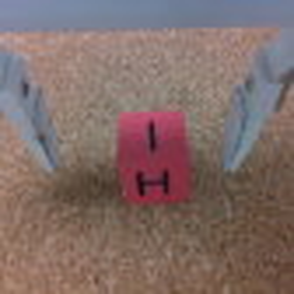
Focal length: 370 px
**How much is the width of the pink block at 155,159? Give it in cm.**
approx. 3.1 centimetres

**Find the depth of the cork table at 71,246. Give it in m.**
approx. 0.186 metres

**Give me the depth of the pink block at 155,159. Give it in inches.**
approx. 6.4 inches

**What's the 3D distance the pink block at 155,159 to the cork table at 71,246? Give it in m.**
approx. 0.066 metres

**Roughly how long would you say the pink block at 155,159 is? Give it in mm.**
approx. 44 millimetres

